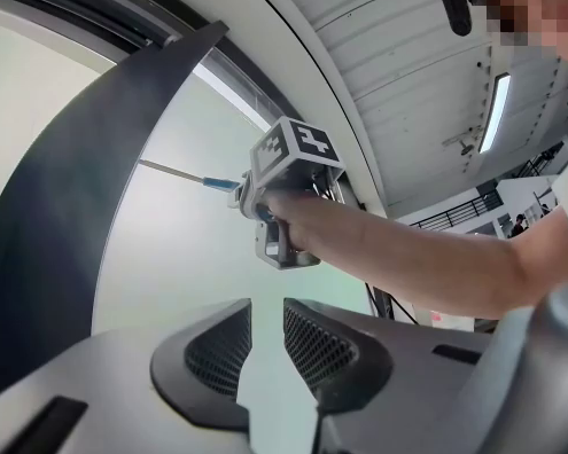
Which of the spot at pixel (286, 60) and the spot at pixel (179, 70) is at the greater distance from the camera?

The spot at pixel (286, 60)

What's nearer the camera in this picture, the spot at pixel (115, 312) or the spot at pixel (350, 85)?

The spot at pixel (115, 312)

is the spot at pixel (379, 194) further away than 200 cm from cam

Yes

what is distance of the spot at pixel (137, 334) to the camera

16.3 cm

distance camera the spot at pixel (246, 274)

36.7 cm

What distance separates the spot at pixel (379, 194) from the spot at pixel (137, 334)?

296.2 cm

